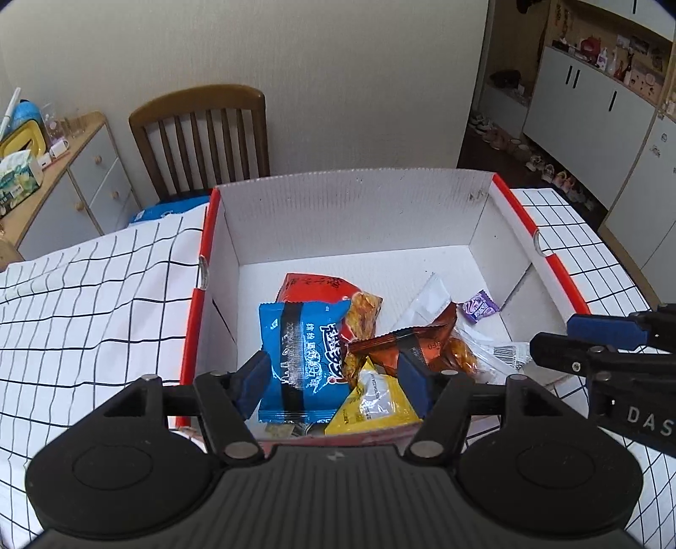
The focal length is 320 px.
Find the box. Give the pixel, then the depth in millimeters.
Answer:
(338,203), 296 millimeters

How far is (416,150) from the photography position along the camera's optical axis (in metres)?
1.130

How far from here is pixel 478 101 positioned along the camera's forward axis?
92.98 inches

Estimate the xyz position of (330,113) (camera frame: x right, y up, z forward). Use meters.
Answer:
(-0.013, 0.556, 0.945)

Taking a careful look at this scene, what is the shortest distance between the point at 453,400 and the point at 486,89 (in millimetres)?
3063

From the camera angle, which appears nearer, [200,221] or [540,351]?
[540,351]

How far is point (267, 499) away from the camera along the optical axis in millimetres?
45

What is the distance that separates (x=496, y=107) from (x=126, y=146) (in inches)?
107.21

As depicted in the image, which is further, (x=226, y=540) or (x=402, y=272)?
(x=402, y=272)

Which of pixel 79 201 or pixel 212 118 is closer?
pixel 79 201

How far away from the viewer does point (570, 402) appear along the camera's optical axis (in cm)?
23.6

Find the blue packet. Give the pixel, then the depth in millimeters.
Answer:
(302, 359), 209 millimeters

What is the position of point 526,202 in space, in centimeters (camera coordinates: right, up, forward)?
(31.3, 12.9, 43.4)

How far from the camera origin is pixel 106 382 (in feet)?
0.805

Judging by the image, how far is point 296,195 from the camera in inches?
11.13

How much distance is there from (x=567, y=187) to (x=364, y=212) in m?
2.254

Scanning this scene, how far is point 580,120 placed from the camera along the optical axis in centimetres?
140.4

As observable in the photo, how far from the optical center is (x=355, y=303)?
26.2 cm

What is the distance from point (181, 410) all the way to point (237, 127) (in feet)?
3.059
